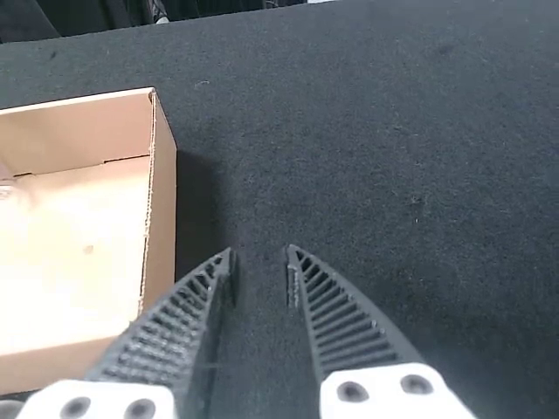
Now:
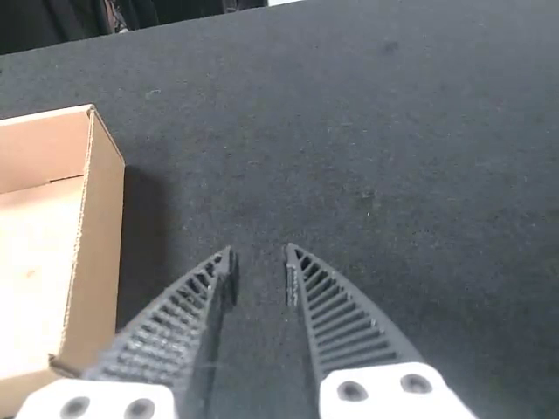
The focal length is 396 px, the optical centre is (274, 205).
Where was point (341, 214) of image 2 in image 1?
[388, 218]
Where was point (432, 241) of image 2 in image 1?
[483, 253]
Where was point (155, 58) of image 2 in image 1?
[205, 49]
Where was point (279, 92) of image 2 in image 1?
[328, 90]
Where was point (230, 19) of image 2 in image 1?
[279, 14]
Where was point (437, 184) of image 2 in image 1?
[489, 195]
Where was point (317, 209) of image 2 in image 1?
[364, 212]
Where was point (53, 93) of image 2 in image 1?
[104, 79]
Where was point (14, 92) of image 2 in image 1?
[66, 74]
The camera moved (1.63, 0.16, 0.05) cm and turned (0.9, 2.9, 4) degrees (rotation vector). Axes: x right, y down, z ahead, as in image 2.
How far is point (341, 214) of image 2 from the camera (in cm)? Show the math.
In image 1: (388, 218)
Lens distortion: small
With the camera's turn undone = (388, 218) rotated by (-0.9, -2.9, -4) degrees = (367, 217)
Disparity in x = 367 - 341 = 26 px
Pixels from centre = 367 - 274 = 93 px
Depth = (focal length × move right - pixels from centre × move ahead) / disparity = (396 × 1.63 - 93 × 0.05) / 26 = (645.48 - 4.65) / 26 = 640.83 / 26 = 24.6 cm
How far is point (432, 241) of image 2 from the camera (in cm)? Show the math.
In image 1: (483, 253)
Lens distortion: small
With the camera's turn undone = (483, 253) rotated by (-0.9, -2.9, -4) degrees = (461, 244)
Disparity in x = 461 - 432 = 29 px
Pixels from centre = 461 - 274 = 187 px
Depth = (focal length × move right - pixels from centre × move ahead) / disparity = (396 × 1.63 - 187 × 0.05) / 29 = (645.48 - 9.35) / 29 = 636.13 / 29 = 21.9 cm
